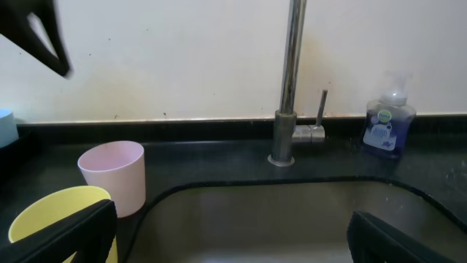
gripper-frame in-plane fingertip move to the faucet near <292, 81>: right by 3.6 in and down by 1.3 in
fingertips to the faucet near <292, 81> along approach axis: 12.4 in
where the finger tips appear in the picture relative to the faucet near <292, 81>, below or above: below
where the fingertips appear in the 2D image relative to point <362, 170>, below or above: below
